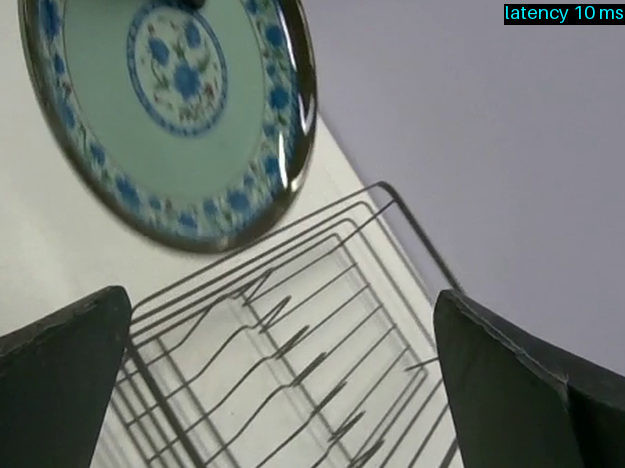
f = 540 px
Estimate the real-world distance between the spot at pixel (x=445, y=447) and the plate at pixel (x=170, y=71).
0.580 m
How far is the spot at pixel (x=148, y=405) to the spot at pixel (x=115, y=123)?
0.303 m
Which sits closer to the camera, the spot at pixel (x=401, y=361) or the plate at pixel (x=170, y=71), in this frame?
the plate at pixel (x=170, y=71)
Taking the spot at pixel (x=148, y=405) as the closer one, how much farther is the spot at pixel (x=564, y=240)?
0.265 m
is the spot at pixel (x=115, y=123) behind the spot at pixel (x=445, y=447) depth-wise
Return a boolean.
false
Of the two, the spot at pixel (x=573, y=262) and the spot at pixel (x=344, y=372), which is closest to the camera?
the spot at pixel (x=344, y=372)
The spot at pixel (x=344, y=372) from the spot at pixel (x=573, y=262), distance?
0.332 m
